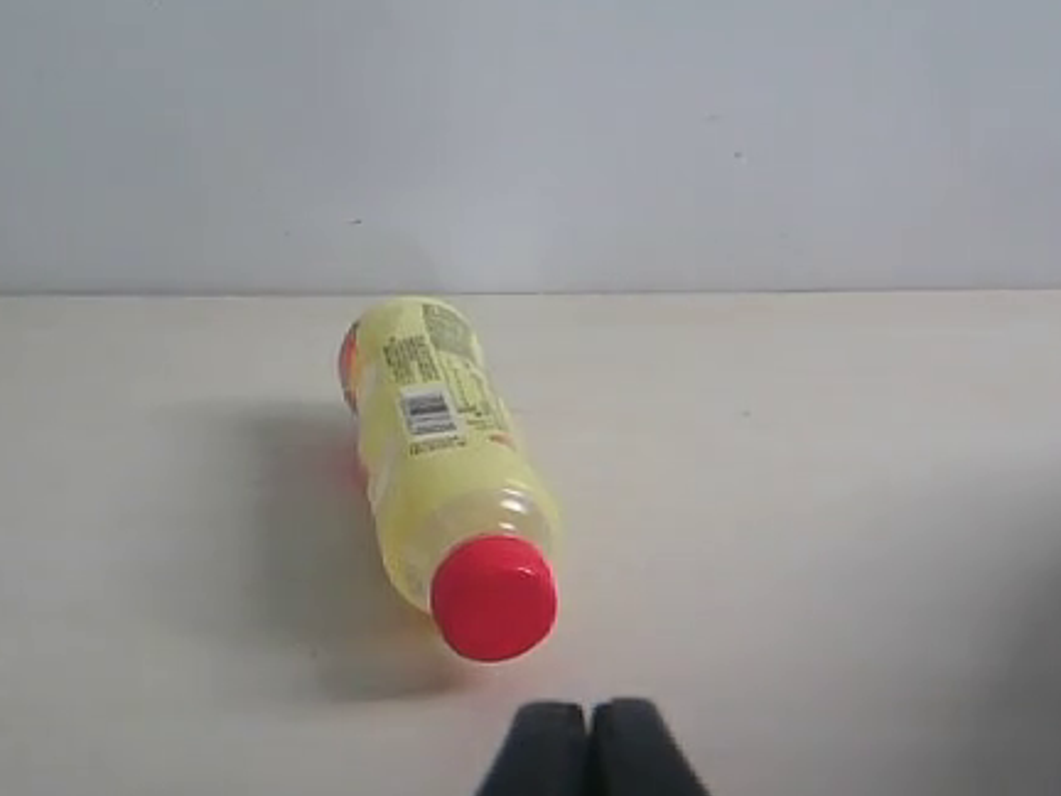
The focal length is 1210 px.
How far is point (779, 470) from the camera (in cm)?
53.0
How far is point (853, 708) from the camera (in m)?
0.40
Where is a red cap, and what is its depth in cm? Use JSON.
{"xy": [497, 598], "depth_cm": 37.4}
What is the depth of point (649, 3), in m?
0.59
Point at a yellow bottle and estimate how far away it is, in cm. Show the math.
Location: (431, 440)
Edges: (366, 498), (527, 462)
Span in pixels = sqrt((527 - 366)^2 + (498 - 462)^2) = 165 px
True span: about 5.8 cm
Distance = focal length * true span / span in pixels = 1210 * 5.8 / 165 = 42.5 cm
